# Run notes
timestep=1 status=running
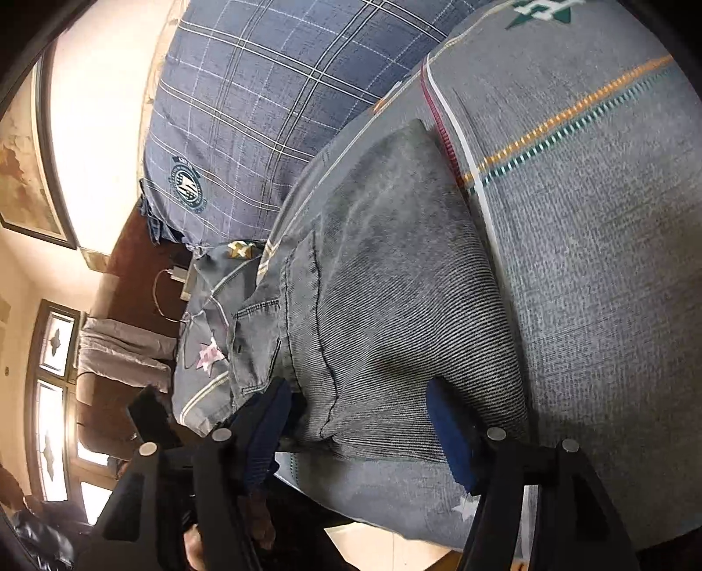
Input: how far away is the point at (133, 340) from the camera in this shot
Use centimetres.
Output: 57.3 cm
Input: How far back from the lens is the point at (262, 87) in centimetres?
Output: 31.3 cm
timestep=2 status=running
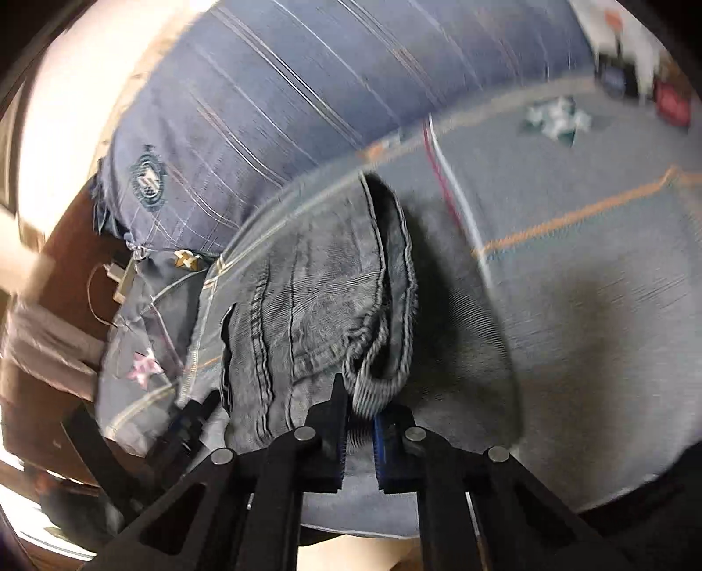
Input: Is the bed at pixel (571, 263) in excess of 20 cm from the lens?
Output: No
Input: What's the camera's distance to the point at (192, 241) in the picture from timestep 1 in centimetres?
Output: 66.9 cm
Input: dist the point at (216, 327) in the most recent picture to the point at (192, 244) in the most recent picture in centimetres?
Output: 28.6 cm
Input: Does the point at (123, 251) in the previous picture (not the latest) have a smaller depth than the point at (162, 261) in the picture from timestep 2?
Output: No
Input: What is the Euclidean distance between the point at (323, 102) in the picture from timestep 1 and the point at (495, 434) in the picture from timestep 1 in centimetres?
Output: 44.7 cm
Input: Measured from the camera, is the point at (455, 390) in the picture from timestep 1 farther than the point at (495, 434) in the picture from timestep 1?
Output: Yes
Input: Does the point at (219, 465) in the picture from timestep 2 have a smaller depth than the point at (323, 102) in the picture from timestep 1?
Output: Yes
